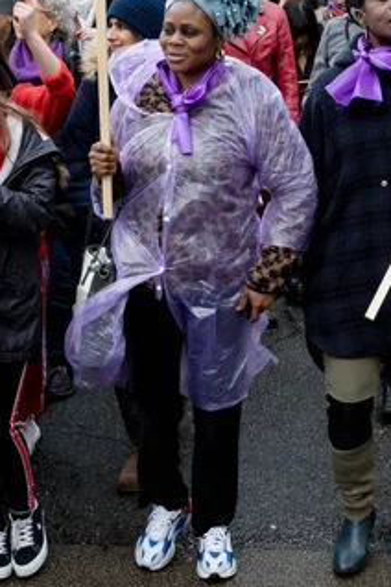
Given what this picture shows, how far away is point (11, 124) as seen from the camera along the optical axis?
3.57 metres

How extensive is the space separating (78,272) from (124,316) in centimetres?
216

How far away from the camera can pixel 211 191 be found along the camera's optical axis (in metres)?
3.29

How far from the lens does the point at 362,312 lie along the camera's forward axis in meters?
3.38

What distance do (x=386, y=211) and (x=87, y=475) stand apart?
176 centimetres

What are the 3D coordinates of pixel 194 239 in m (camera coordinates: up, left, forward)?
(0.17, 0.00, 3.34)

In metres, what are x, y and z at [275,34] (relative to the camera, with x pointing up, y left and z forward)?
(1.45, -0.45, 6.04)

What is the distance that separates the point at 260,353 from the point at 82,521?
3.22ft

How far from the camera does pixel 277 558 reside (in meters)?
3.69

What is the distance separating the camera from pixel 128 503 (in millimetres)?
4156

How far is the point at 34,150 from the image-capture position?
11.6 feet

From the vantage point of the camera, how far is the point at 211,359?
3.46 m

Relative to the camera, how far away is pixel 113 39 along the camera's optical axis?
14.2ft

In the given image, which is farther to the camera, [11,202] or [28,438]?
[28,438]

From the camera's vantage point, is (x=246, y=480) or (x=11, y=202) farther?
(x=246, y=480)

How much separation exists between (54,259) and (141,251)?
6.45ft

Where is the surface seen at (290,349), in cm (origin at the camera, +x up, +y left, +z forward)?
(-30, -51, 591)

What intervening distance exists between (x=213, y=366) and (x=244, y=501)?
85cm

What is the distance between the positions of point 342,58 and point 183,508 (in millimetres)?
1612

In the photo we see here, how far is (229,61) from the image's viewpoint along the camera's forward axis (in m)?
3.34

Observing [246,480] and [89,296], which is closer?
[89,296]
